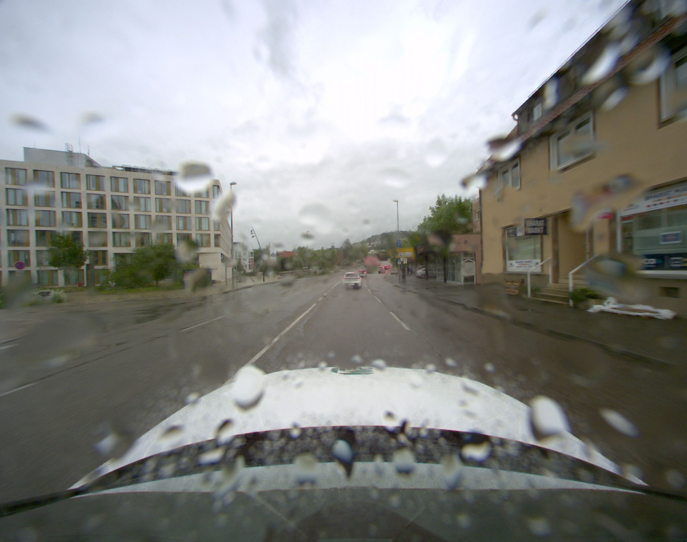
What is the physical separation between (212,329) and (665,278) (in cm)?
1223

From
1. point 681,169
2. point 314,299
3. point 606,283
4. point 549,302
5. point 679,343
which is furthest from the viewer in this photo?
point 314,299

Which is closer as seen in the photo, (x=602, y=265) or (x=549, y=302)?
(x=602, y=265)

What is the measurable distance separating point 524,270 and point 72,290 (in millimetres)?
54968

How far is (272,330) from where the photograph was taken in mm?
6798

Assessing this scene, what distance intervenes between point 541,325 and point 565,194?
6.20 m

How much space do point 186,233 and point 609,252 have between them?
58.2 m

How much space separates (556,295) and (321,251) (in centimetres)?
5890

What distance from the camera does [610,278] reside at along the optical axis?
8.08 m

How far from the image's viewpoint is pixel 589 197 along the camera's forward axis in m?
8.72

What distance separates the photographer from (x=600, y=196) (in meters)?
8.32

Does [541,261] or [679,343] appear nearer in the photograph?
[679,343]

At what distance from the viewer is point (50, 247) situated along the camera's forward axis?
42.7 metres

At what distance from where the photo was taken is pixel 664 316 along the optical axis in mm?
6467

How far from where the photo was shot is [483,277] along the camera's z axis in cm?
1575

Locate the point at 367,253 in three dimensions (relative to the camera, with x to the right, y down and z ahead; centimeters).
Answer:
(239, -204, 3243)

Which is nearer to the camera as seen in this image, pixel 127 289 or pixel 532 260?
pixel 532 260

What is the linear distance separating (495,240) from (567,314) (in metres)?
7.70

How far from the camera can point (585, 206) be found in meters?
8.98

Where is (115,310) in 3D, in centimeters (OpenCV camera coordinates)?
(-1190, 205, 1313)

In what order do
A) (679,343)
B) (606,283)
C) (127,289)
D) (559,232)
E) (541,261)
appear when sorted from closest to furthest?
(679,343), (606,283), (559,232), (541,261), (127,289)

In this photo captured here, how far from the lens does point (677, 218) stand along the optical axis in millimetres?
6815

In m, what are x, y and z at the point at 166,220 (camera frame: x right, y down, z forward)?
(-34.70, -9.22, 48.91)
